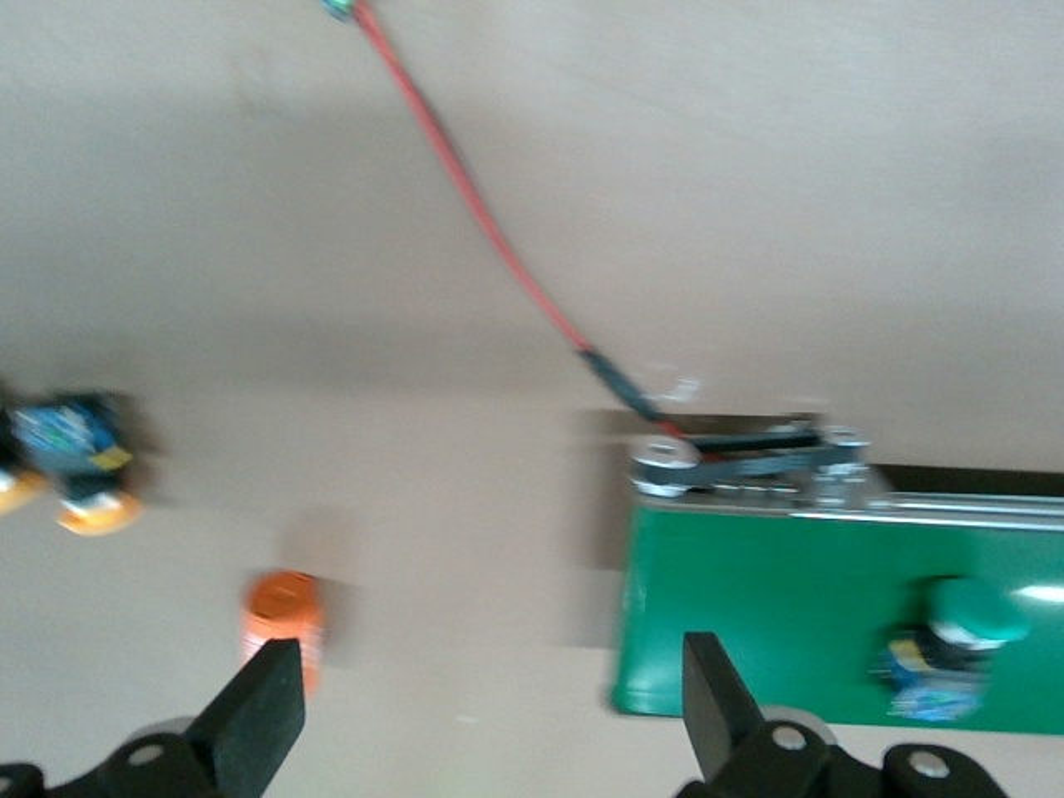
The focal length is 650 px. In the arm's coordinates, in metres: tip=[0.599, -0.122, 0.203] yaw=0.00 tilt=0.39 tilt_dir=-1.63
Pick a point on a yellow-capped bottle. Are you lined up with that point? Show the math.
Yellow-capped bottle: at (75, 463)
Spot straight below the gripper: (525, 341)
Gap right in the image ≈ -0.255 m
Gap up in the image ≈ -0.060 m
Image right, in the arm's axes = (cos(yaw), sin(yaw)) = (cos(0.00), sin(0.00)) = (1.000, 0.000)
Image up, in the arm's axes = (-sin(yaw), cos(yaw)) = (0.000, 1.000)
Move = gap right · image right + gap up · image up = -0.255 · (1.000, 0.000) + (-0.060) · (0.000, 1.000) = (-0.255, -0.060) m
Goal = tip + move = (0.599, -0.122) + (-0.255, -0.060) = (0.344, -0.182) m
Length of the move = √((-0.255)² + (-0.060)²) = 0.262 m
Lined up (within 0.02 m)? 0.262 ≥ 0.02, so no
